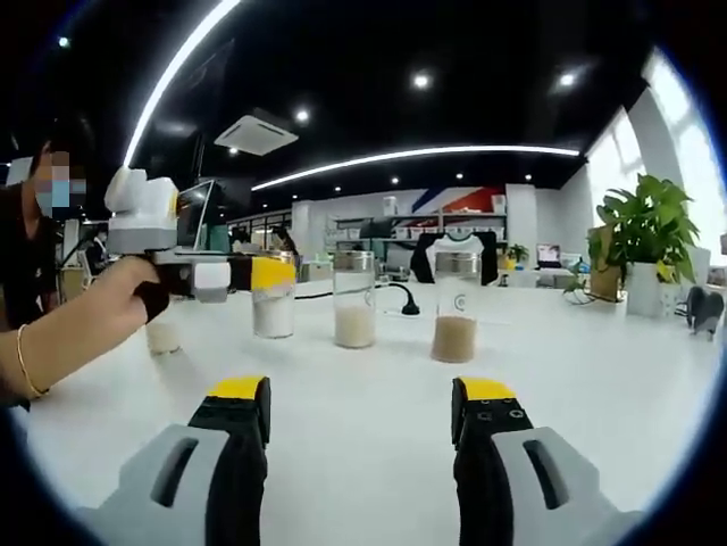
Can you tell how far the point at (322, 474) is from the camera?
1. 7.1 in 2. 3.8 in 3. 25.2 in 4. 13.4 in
2

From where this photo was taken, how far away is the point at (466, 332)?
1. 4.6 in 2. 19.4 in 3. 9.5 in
3

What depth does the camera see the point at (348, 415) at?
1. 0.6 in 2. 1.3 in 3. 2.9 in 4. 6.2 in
4

